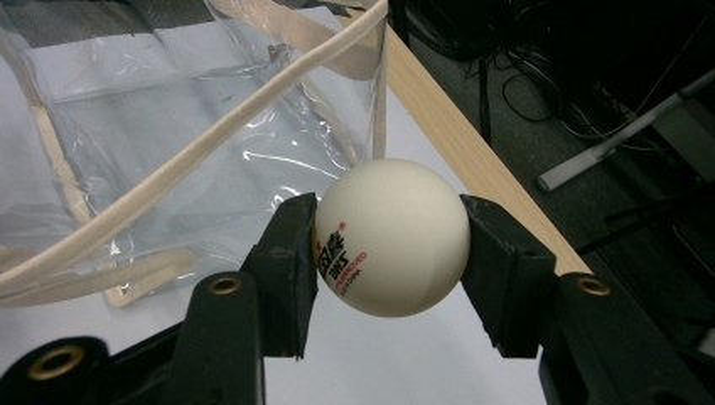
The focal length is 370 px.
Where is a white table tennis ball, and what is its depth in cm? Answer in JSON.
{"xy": [390, 243], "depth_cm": 8.0}
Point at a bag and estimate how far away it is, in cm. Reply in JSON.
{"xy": [193, 110], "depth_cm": 36.6}
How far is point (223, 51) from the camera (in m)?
0.41
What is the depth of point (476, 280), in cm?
8.6
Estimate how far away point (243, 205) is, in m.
0.33
